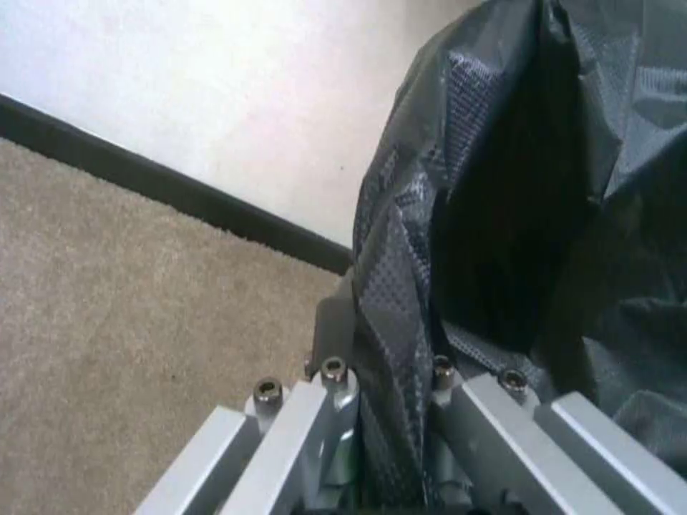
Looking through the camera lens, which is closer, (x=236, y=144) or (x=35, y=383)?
(x=35, y=383)

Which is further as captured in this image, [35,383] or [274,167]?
[274,167]

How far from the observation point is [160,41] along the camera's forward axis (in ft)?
1.309

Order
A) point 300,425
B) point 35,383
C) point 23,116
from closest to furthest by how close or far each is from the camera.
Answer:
point 300,425 → point 35,383 → point 23,116

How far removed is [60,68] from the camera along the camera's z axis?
0.415 meters

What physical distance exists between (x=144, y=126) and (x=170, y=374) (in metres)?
0.250

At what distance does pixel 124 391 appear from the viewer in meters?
0.411

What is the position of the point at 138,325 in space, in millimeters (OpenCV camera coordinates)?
(-265, 62, 449)

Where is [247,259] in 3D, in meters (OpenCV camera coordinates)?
(-0.154, -0.003, 0.569)

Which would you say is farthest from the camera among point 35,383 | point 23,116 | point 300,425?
point 23,116

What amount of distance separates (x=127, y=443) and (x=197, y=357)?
0.353 feet

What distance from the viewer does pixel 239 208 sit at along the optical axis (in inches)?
21.60

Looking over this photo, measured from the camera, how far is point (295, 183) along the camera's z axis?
52.8cm

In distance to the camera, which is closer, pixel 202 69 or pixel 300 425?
pixel 300 425

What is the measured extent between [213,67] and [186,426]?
0.331m

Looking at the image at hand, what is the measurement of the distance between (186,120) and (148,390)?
264mm

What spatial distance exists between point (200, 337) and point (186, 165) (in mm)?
187

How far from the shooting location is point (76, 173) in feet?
1.601

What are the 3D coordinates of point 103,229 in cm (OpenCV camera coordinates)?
(-32.9, -3.3, 47.6)

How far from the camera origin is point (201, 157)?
495mm

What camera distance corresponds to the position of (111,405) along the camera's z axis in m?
0.400

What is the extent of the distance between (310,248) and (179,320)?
0.226m

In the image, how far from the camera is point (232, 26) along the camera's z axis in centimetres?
39.1
